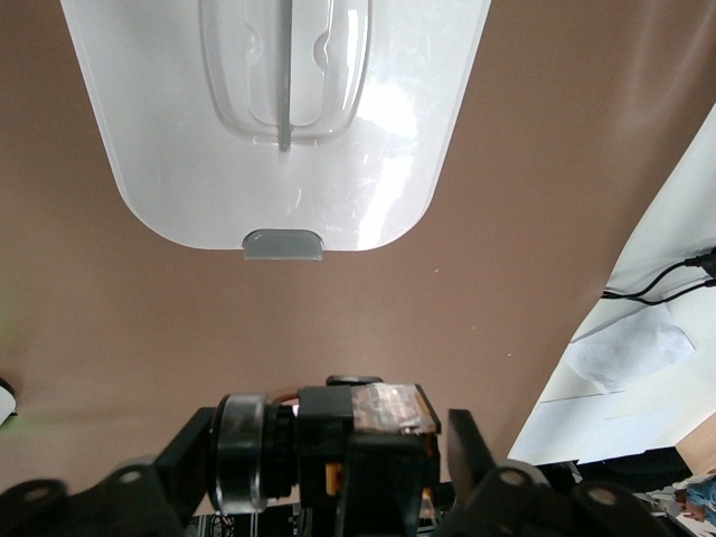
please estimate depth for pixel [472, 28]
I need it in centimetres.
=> Roughly 26.2 centimetres.
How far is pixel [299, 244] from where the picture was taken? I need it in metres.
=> It's about 0.356 metres away.
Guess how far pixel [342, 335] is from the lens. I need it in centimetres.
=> About 70.0 centimetres.
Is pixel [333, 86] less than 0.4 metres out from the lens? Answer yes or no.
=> Yes
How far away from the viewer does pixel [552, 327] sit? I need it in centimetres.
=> I'd estimate 76.6 centimetres.
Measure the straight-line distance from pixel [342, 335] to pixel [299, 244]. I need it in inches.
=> Somewhere around 14.4 inches.
